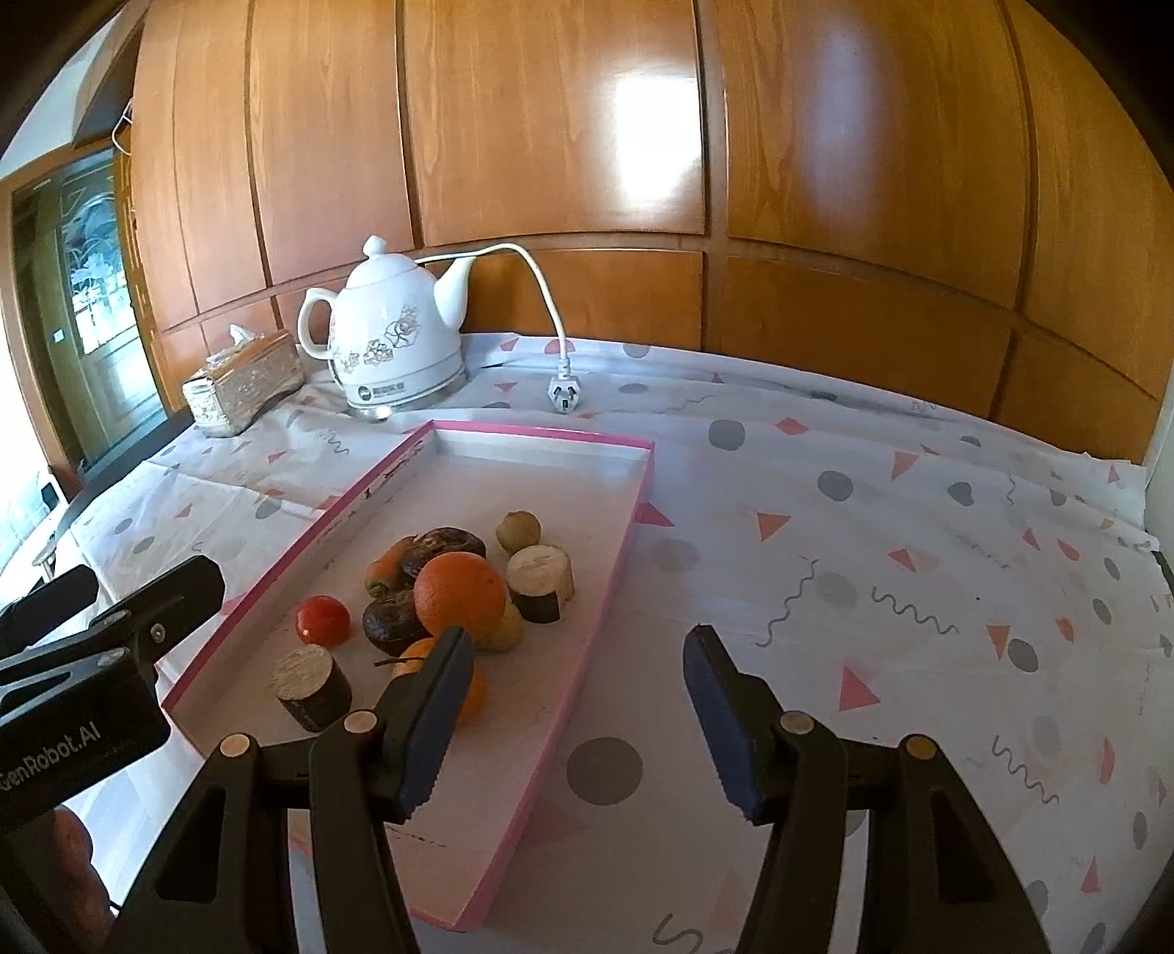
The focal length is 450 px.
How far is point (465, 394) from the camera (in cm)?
46.7
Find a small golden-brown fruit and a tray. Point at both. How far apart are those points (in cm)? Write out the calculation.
Small golden-brown fruit: at (507, 634), depth ≈ 19.7 cm
Tray: at (458, 472), depth ≈ 33.6 cm
Difference in the image plane ≈ 10.4 cm
Depth difference = 33.6 - 19.7 = 13.9 cm
Total distance = sqrt(difference in the image plane^2 + depth difference^2) = sqrt(10.4^2 + 13.9^2) = 17.4 cm
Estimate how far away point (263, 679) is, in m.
0.188
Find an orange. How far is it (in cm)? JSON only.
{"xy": [458, 588], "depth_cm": 17.0}
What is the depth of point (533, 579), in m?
0.214
